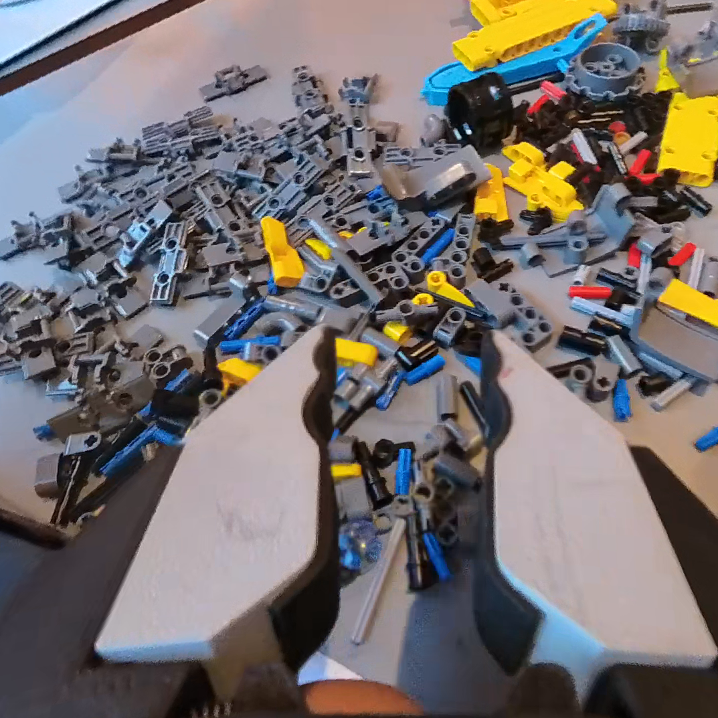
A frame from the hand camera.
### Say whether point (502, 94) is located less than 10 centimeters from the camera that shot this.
No

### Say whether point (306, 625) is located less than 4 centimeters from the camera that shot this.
No

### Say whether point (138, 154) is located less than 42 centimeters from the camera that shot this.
Yes

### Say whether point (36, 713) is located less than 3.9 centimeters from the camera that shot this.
No

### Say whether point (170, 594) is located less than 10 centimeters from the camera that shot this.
Yes

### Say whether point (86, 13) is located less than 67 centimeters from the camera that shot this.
Yes

